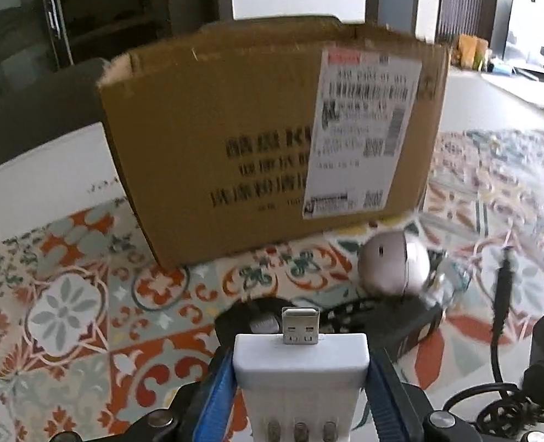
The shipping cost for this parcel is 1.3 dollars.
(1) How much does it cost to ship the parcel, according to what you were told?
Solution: 1.3 dollars
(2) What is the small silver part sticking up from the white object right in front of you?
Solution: It looks like a USB plug.
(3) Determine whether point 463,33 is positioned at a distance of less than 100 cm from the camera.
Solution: No
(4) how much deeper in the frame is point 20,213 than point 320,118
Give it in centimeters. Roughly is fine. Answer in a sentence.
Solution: Relative to point 320,118, point 20,213 is further back by 16 cm.
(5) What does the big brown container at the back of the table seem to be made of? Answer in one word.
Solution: Cardboard
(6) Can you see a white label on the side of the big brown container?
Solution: Yes, there is a white label on its side.
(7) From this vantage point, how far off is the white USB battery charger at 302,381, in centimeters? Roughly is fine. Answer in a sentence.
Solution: From where the picture was taken, the white USB battery charger at 302,381 is about 10 cm away.
